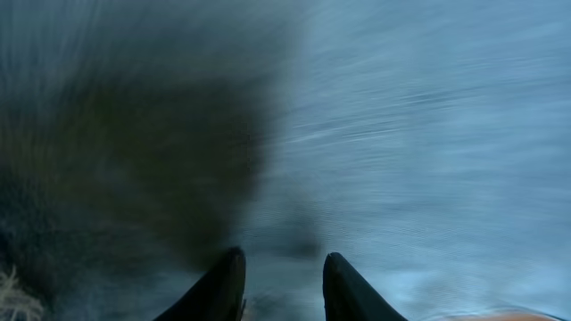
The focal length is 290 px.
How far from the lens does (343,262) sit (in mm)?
82

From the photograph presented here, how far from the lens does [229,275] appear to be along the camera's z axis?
0.076m
